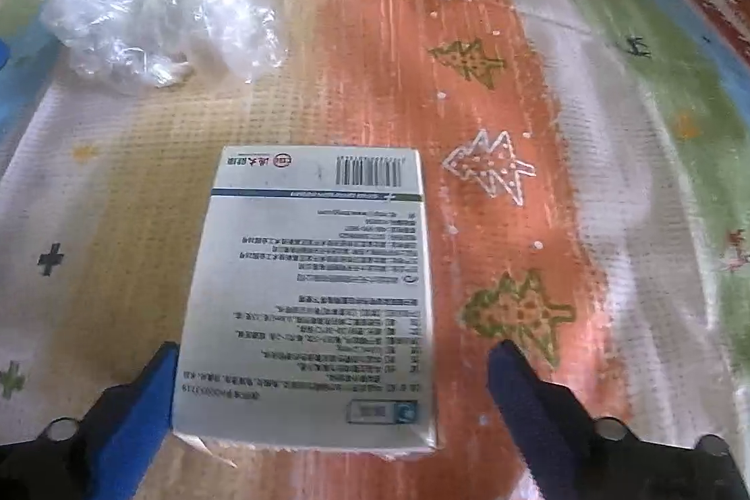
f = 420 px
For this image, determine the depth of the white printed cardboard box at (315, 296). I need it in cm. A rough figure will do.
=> 11cm.
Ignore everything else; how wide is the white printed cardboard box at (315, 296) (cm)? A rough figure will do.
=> 7cm.
